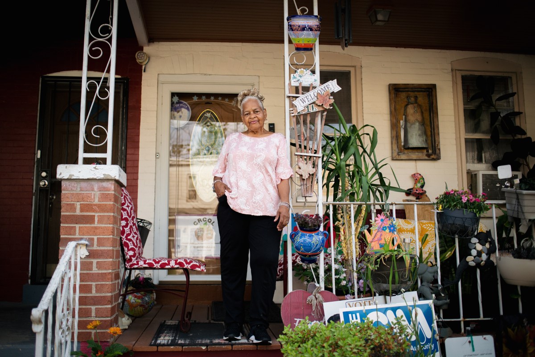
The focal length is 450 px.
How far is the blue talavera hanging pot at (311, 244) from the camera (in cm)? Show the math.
Edge pixels: (290, 236), (327, 236)
Physical size ≈ 25.3 cm
Size in the image = 327 − 290 = 37 px
Distance from the camera = focal length × physical size / size in the image = 450 × 25.3 / 37 = 307.7 cm
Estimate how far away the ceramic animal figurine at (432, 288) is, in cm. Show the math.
Edge pixels: (422, 263), (437, 307)
Physical size ≈ 33.5 cm
Size in the image = √((437 − 422)² + (307 − 263)²) = 46 px
Distance from the camera = focal length × physical size / size in the image = 450 × 33.5 / 46 = 327.7 cm
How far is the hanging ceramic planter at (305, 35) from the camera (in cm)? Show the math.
Edge pixels: (303, 14), (303, 51)
Physical size ≈ 26.7 cm
Size in the image = 51 − 14 = 37 px
Distance from the camera = focal length × physical size / size in the image = 450 × 26.7 / 37 = 324.7 cm
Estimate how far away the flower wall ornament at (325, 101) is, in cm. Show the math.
Edge pixels: (315, 101), (333, 101)
Physical size ≈ 13.1 cm
Size in the image = 333 − 315 = 18 px
Distance from the camera = focal length × physical size / size in the image = 450 × 13.1 / 18 = 327.5 cm
